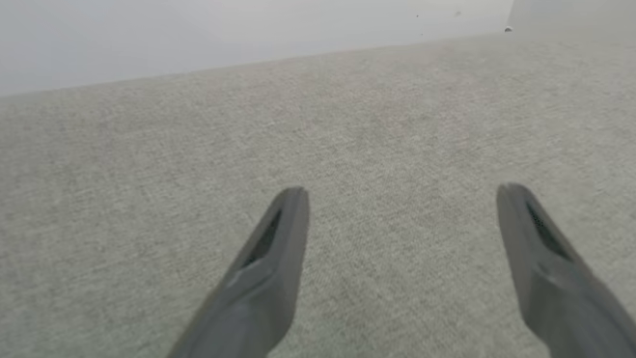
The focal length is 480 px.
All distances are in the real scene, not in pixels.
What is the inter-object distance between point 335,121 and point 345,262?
94 mm

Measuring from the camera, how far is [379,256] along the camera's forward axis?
167 mm

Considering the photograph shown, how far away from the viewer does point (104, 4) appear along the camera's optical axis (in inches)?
15.04

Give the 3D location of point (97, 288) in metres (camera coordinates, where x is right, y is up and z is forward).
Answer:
(-0.065, -0.032, 0.158)

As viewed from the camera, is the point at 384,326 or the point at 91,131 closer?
the point at 384,326

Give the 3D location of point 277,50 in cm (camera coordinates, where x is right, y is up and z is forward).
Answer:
(-4.1, 13.0, 47.9)

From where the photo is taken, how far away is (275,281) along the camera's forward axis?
0.082 metres

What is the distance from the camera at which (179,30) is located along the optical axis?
42.2 centimetres

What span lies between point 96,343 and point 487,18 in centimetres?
60.9

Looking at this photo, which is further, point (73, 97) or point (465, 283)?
point (73, 97)

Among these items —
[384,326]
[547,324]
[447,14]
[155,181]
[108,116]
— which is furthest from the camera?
[447,14]

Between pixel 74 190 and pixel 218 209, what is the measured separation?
2.20 inches

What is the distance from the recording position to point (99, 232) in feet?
0.582

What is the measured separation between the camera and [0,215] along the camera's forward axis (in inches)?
7.28

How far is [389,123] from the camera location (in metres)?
0.238

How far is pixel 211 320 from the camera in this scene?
0.075m

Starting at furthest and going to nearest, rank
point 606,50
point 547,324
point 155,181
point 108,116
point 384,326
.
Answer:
point 606,50, point 108,116, point 155,181, point 384,326, point 547,324

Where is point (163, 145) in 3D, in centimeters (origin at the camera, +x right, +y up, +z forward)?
(-6.7, 1.6, 22.2)

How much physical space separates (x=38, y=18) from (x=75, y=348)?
31.0 centimetres

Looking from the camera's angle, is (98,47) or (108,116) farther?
(98,47)

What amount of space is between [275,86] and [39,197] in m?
0.125

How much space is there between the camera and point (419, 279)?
0.159 meters

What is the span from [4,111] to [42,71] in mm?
165
